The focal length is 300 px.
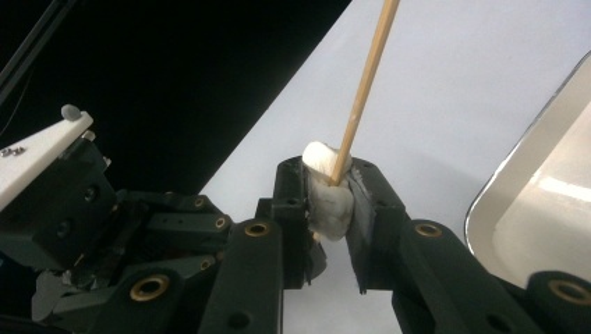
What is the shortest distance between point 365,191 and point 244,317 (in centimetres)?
4.7

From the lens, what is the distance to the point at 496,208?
0.159 metres

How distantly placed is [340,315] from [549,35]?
23.0 centimetres

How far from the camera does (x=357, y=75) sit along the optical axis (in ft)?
1.078

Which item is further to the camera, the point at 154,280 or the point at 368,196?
the point at 368,196

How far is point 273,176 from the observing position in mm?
341

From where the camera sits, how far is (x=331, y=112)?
32.8 cm

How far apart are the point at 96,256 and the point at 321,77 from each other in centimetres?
31.6

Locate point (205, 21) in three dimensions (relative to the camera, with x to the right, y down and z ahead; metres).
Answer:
(-0.240, -0.391, 0.810)

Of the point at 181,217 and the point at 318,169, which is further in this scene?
the point at 181,217

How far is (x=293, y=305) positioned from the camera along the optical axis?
0.750ft

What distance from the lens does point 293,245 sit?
79 millimetres

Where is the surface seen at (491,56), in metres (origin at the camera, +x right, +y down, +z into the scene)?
(0.144, -0.081, 0.221)

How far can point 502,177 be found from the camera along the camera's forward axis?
0.157 meters

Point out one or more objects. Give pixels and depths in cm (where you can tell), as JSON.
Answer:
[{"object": "thin wooden stick", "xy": [365, 77]}, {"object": "soft white marshmallow", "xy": [328, 199], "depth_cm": 9.3}]

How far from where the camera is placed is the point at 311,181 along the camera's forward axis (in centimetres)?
9.9

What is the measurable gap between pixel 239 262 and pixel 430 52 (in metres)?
0.275

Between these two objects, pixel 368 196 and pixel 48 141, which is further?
pixel 48 141
